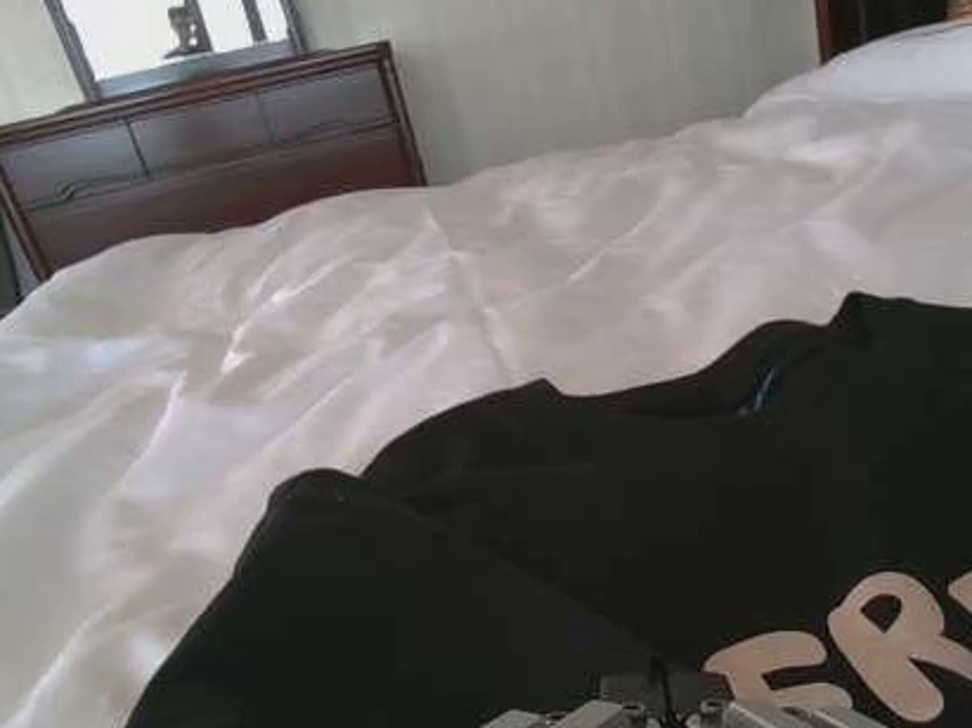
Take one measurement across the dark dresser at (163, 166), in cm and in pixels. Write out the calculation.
Physical span ≈ 112.7 cm
Edge pixels: (5, 206), (404, 106)
Apparent span = √((404 − 5)² + (206 − 106)²) = 411 px
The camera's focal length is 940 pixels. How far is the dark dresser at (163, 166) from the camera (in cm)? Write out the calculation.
Distance from the camera = focal length × physical span / apparent span = 940 × 112.7 / 411 = 257.8 cm
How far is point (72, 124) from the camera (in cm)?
250.7
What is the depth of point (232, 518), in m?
0.415
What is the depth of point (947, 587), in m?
0.258
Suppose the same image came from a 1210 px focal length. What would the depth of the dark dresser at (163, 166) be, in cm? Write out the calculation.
Distance from the camera = focal length × physical span / apparent span = 1210 × 112.7 / 411 = 331.8 cm
